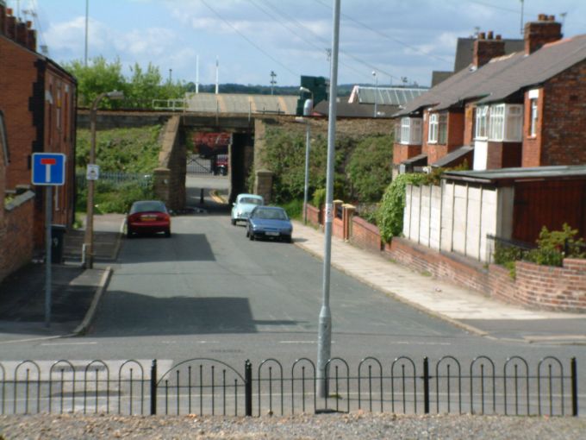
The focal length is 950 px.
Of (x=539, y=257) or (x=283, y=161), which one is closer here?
(x=539, y=257)

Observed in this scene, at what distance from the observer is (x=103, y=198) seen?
5516cm

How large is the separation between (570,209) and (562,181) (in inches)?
32.1

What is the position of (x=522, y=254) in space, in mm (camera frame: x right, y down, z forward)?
(5927, 901, 24469)

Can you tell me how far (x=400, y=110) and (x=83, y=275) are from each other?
3193 cm

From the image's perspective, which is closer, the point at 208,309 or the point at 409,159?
the point at 208,309

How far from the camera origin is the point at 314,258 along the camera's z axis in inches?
1453

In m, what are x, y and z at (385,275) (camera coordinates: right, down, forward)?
(3.08, 1.85, 31.48)

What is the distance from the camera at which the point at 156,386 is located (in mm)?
11242

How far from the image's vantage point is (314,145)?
208 ft

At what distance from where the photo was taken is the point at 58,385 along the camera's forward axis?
13.1 metres

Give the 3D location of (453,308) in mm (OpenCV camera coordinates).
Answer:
(3981, 2188, 23484)

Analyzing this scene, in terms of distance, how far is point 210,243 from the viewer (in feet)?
134

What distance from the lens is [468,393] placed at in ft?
43.5

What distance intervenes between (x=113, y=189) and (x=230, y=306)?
35.1 m

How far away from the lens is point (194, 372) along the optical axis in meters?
14.3

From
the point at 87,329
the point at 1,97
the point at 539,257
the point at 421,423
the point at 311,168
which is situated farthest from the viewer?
the point at 311,168

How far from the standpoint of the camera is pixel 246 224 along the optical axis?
50219 millimetres

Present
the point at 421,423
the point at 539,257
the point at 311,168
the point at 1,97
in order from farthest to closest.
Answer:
the point at 311,168, the point at 1,97, the point at 539,257, the point at 421,423

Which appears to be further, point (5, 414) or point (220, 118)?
point (220, 118)

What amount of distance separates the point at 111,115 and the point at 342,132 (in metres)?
16.1

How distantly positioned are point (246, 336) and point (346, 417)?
7115 mm

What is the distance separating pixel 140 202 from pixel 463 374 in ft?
103
